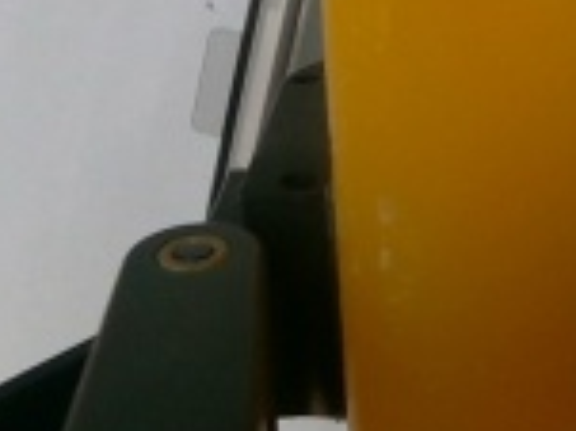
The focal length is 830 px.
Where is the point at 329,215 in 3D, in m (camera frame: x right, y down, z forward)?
(0.004, 0.000, 0.084)

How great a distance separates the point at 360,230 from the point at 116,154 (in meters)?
0.172

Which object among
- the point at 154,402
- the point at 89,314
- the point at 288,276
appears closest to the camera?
the point at 154,402

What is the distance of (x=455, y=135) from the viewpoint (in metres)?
0.069

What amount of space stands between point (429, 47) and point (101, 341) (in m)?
0.035

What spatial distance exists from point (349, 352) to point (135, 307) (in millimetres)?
20

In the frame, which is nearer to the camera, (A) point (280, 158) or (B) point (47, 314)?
(A) point (280, 158)

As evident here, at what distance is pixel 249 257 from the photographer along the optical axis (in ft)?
0.259

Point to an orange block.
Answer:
(539, 207)

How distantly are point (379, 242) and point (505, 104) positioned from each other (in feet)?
0.054

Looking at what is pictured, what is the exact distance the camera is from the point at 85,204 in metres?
0.241

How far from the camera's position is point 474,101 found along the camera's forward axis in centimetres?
6.8

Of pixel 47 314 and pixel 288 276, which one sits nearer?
pixel 288 276

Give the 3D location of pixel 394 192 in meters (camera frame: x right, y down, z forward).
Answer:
(0.009, -0.002, 0.072)

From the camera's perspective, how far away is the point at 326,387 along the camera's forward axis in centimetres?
8.9

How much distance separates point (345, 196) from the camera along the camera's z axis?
0.245 feet

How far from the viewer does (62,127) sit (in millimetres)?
241

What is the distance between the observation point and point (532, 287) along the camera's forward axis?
0.237 ft
